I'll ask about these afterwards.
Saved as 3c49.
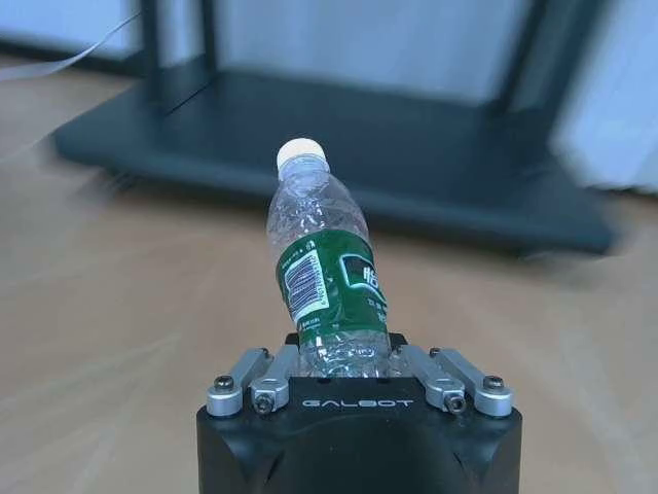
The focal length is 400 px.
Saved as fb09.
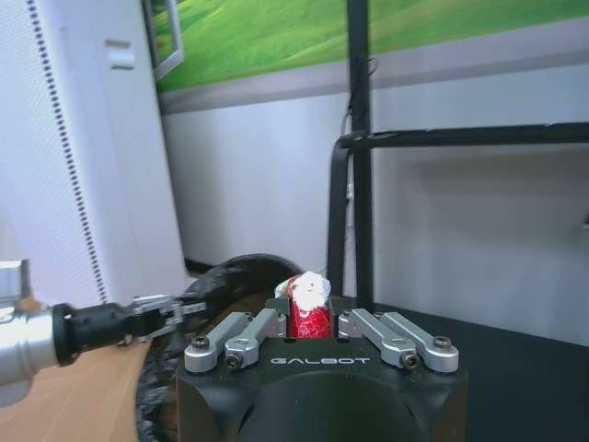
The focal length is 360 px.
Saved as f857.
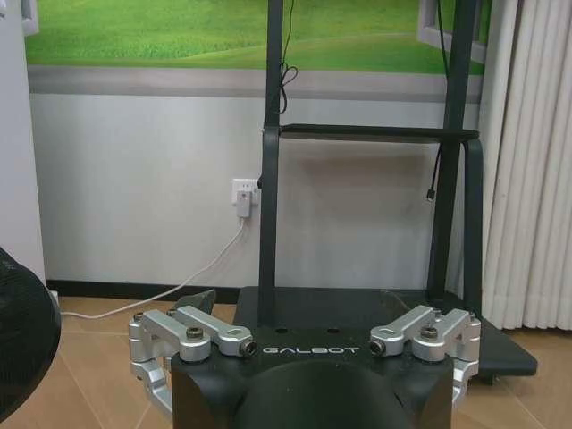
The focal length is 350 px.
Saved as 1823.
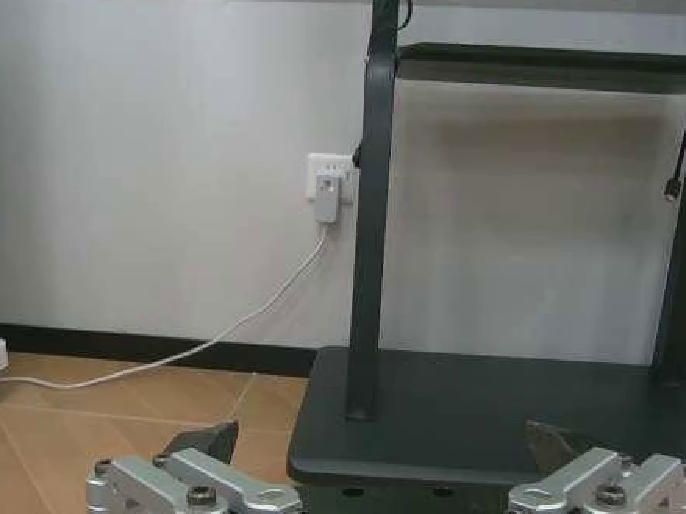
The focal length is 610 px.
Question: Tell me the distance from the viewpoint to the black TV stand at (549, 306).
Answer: approximately 1.138m

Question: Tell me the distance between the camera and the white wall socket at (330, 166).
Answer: approximately 1.125m

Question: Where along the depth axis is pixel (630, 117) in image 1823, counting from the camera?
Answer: approximately 1.062m

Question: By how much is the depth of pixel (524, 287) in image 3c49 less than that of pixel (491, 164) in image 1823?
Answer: 0.634m

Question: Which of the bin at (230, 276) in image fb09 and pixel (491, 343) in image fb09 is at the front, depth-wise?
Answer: the bin at (230, 276) in image fb09

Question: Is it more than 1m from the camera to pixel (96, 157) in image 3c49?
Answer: no

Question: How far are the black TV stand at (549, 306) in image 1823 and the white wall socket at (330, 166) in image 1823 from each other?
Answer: approximately 0.484m

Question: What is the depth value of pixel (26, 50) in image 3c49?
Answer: approximately 0.951m

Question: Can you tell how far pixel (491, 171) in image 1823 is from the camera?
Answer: approximately 1.103m

